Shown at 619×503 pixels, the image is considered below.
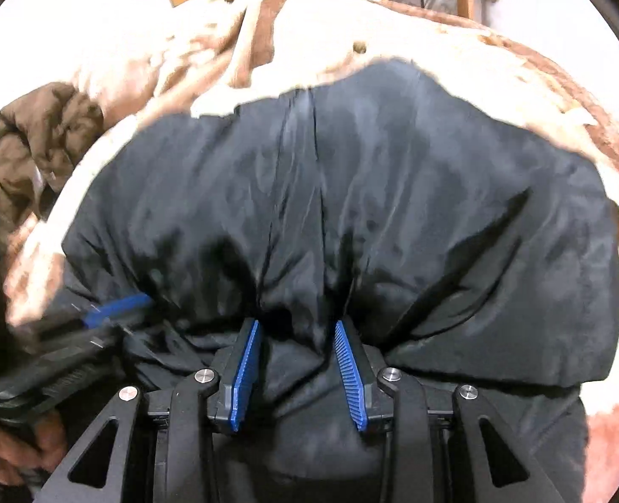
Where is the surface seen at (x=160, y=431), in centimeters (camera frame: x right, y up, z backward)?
(-4.3, -5.2, -5.3)

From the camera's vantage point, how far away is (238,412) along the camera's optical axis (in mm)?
59

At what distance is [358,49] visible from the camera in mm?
376

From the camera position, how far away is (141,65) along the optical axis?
383mm

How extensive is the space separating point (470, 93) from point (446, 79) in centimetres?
6.1

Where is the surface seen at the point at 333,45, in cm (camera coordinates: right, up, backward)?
(5.0, 38.9, -37.7)

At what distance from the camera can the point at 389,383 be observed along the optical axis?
0.07 metres

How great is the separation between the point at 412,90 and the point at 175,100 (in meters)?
0.50

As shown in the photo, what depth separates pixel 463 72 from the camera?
0.33m

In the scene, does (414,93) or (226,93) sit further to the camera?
(226,93)

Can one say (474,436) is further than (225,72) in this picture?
No

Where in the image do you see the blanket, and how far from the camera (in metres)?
(298, 40), 0.392 metres

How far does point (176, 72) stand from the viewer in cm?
42.3

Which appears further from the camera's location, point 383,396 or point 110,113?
point 110,113

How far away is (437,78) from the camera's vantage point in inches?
12.36

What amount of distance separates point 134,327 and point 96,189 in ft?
0.46

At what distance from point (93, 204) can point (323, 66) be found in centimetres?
41.7

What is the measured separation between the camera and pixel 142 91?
0.42m

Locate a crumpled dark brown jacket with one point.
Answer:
[40,141]
